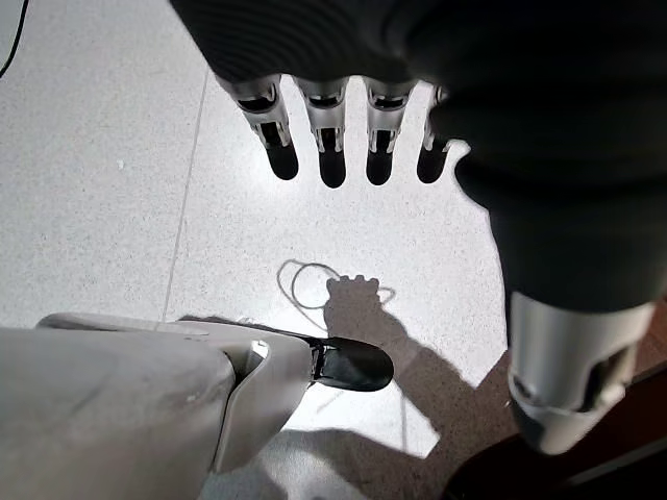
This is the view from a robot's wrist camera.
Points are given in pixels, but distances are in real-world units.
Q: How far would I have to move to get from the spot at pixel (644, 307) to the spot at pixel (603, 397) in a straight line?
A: Roughly 30 mm.
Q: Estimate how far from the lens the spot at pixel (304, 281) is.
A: Roughly 508 mm.
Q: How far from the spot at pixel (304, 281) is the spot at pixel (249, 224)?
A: Roughly 129 mm.
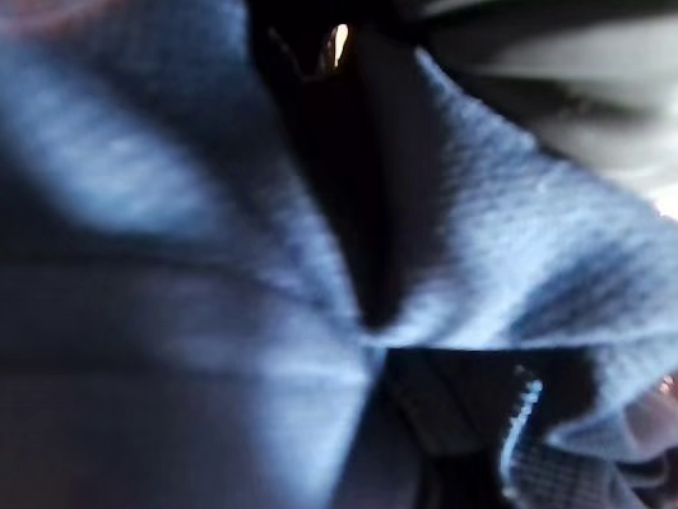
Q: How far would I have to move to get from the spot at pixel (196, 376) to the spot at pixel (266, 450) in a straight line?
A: Roughly 16 mm.
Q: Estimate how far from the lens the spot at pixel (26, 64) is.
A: Roughly 68 mm.
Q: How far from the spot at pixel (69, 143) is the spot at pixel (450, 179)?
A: Roughly 62 mm.
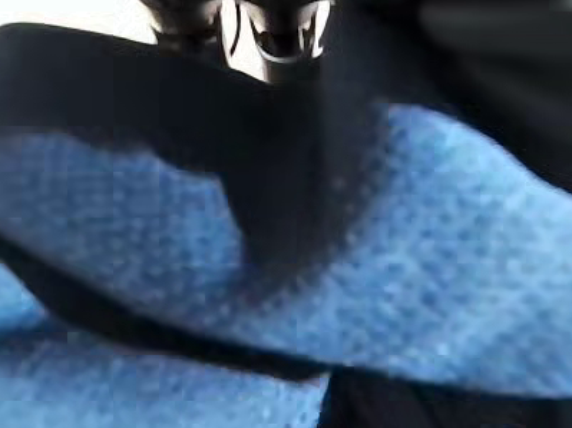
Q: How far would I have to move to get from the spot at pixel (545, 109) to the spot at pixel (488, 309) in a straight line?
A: Roughly 28 mm.
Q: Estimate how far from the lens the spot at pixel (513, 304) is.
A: Roughly 58 mm.
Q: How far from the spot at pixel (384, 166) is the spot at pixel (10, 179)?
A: Roughly 52 mm.
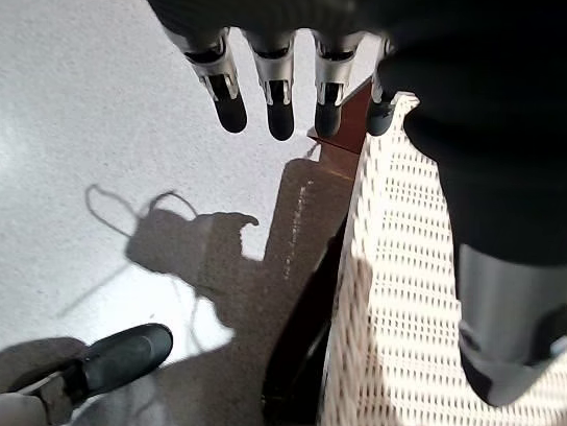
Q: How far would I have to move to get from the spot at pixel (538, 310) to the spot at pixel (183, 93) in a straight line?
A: Roughly 588 mm.
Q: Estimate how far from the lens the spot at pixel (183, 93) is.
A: Roughly 567 mm.
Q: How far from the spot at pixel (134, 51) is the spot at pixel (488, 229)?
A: Roughly 631 mm.
